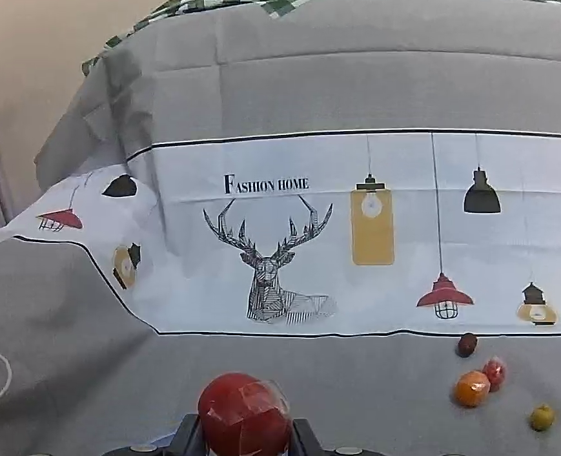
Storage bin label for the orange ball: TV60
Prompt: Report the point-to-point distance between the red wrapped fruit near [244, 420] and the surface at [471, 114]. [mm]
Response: About 680 millimetres.

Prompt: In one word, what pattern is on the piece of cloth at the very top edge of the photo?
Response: Checked

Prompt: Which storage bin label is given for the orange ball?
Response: The storage bin label for the orange ball is TV60.

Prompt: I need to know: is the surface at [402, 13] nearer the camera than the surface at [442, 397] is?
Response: No.

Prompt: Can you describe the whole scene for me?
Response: A grey cloth with a white printed band is draped across the view, showing a deer, hanging lamps and the words "Fashion Home". A large round red object sits at the gripper in the foreground. Four smaller round objects in dark red, red, orange and yellow-green lie on the grey cloth to the right.

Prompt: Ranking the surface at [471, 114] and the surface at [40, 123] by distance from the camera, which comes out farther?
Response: The surface at [40, 123].

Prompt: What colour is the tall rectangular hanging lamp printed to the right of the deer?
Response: The tall rectangular lamp is mustard yellow.

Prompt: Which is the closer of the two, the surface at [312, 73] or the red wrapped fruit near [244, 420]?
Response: The red wrapped fruit near [244, 420].

